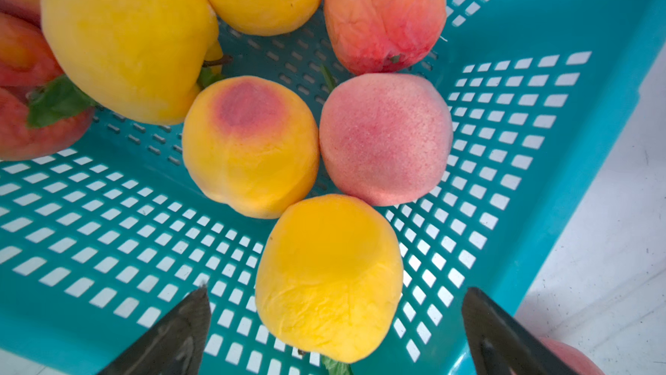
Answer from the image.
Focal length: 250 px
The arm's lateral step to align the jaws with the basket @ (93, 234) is 12.6 cm to the left.
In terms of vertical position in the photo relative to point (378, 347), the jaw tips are further up.
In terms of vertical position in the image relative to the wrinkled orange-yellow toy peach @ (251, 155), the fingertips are further down.
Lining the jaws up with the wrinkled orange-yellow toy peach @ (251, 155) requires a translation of 3.8 cm to the left and 3.3 cm up.
